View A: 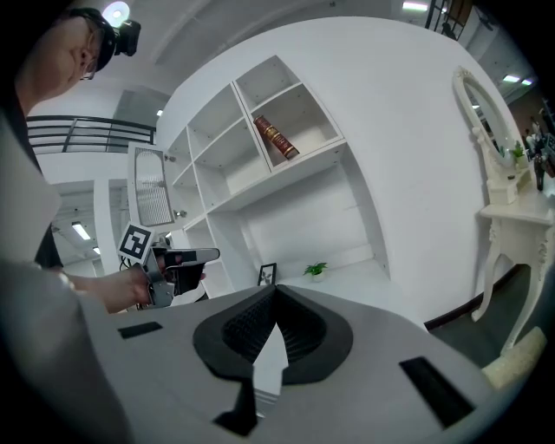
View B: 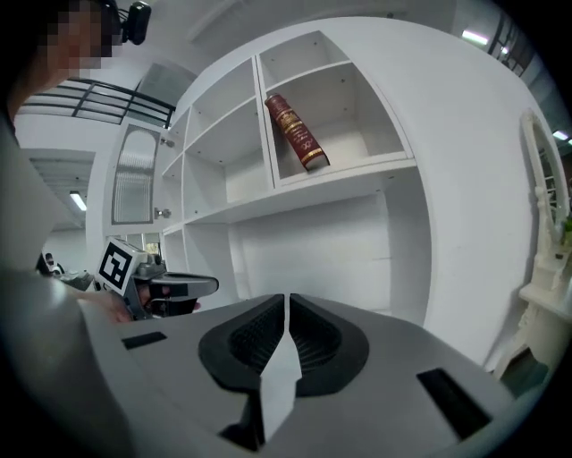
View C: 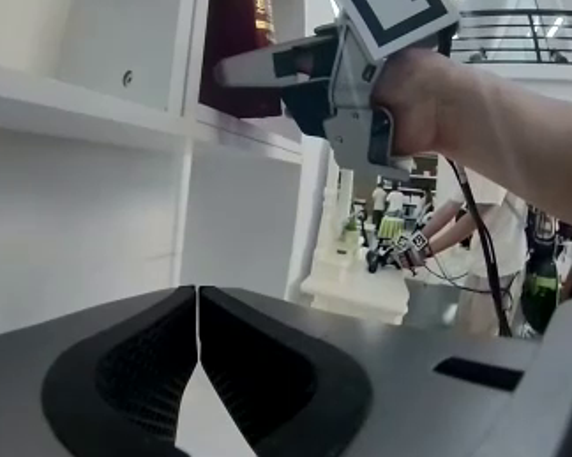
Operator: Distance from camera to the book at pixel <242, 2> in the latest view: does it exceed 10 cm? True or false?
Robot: true
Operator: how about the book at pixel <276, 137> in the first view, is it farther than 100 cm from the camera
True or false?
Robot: false
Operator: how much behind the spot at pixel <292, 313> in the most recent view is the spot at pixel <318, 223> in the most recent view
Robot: approximately 135.6 cm
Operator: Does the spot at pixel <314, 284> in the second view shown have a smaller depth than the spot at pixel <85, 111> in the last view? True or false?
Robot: false
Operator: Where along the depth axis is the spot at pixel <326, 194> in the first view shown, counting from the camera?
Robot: approximately 65.9 cm
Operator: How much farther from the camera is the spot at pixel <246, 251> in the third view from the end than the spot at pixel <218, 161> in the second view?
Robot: 21.2 cm
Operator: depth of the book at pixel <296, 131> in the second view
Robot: approximately 23.0 cm
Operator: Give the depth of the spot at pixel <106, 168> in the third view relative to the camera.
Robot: approximately 36.3 cm
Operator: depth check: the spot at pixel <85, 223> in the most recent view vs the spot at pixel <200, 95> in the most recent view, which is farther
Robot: the spot at pixel <85, 223> in the most recent view
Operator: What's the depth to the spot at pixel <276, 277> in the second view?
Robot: approximately 59.6 cm
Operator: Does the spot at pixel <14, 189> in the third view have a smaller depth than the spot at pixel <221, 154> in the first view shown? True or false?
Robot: true
